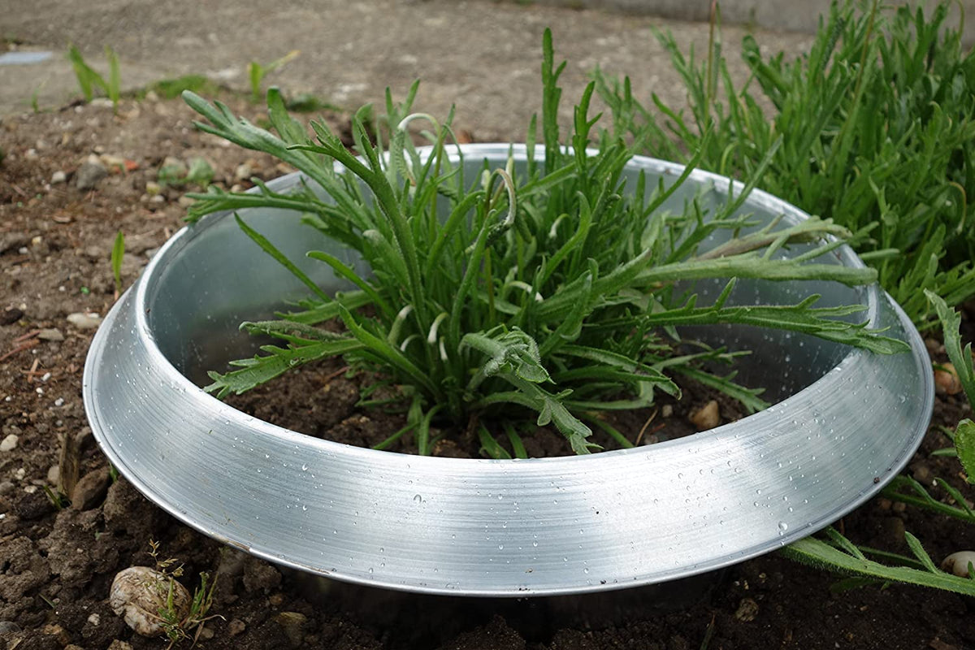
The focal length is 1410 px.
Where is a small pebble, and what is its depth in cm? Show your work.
Pixel: (146, 599)
Opposite edges: (110, 591), (188, 608)
Size in pixels = √((188 - 110)² + (608 - 591)²) = 80 px
Actual size ≈ 2.6 cm
Distance = focal length × actual size / size in pixels = 1410 × 2.6 / 80 = 45.8 cm
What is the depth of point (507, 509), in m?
0.394
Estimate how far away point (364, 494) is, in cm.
39.8
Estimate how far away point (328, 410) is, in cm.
52.5
